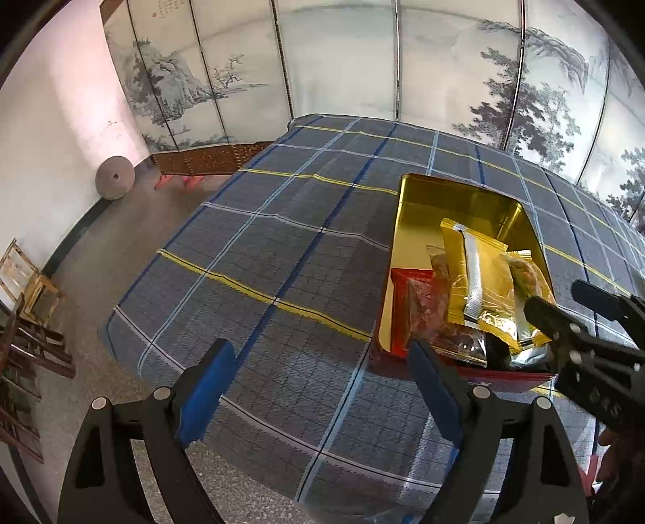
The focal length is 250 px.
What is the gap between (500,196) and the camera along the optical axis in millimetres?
251

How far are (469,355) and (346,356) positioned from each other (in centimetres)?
10.3

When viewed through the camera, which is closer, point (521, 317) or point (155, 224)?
point (521, 317)

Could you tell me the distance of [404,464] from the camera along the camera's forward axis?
141 millimetres

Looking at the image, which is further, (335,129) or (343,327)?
(335,129)

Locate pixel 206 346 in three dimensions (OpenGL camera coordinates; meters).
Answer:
(-0.113, -0.071, -0.219)

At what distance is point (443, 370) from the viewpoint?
3.18 inches

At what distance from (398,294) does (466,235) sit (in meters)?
0.09

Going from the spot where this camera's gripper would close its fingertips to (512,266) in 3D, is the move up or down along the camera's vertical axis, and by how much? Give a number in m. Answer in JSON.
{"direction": "up", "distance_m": 0.041}

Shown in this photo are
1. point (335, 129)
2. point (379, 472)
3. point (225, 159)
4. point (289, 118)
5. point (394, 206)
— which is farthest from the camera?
point (225, 159)

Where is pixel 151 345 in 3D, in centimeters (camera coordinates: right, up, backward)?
(-18.8, -7.9, -21.9)

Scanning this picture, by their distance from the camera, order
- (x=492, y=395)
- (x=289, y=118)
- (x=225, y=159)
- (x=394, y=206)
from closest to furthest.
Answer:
(x=492, y=395), (x=394, y=206), (x=289, y=118), (x=225, y=159)

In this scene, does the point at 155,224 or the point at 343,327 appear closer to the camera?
the point at 343,327

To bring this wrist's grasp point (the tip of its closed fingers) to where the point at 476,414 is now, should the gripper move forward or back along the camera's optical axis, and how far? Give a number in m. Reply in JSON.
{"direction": "back", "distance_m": 0.073}

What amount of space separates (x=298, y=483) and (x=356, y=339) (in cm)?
13.4

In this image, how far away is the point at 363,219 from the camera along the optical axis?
307 millimetres

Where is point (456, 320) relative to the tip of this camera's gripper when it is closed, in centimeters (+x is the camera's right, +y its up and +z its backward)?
(7.8, 0.8, 0.5)

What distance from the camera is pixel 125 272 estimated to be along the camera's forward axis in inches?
47.61

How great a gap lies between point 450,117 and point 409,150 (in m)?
0.65

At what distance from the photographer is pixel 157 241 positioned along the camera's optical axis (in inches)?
52.86

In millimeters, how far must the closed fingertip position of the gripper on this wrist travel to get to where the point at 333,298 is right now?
111

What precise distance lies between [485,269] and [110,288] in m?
1.76

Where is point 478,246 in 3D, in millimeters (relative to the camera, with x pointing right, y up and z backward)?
(119, 21, -160)

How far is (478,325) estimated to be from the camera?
12.6 centimetres

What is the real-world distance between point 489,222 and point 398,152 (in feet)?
0.74

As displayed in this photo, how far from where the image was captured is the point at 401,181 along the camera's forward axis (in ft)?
0.89

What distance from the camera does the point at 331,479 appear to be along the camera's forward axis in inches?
5.51
